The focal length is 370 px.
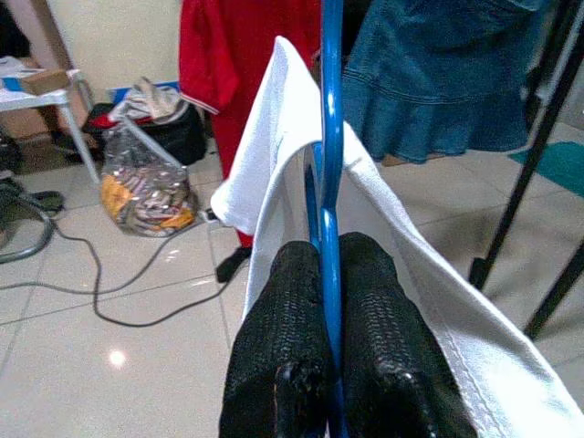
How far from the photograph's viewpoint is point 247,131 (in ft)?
0.85

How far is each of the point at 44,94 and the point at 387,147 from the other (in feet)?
3.98

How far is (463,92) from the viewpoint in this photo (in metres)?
0.66

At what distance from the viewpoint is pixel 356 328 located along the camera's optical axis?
0.210ft

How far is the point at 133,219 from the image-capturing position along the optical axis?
3.717ft

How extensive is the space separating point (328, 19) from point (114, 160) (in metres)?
1.31

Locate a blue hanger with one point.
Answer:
[328, 110]

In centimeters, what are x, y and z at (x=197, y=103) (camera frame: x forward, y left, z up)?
(75.9, 19.7, 22.9)

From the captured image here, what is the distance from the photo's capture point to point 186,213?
1154 millimetres

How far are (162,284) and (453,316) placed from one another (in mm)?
1029

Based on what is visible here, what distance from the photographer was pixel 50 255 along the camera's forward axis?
3.780ft

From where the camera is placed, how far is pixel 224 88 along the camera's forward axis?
764 mm

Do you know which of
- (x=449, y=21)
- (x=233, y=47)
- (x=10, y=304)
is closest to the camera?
(x=449, y=21)

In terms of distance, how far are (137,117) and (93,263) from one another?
62.0cm

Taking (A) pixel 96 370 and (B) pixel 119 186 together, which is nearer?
(A) pixel 96 370

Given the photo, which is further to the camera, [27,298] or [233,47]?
[27,298]

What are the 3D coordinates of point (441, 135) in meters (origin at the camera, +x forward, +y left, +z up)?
(0.709, -0.289, 0.152)

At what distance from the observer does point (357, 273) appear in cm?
7.6
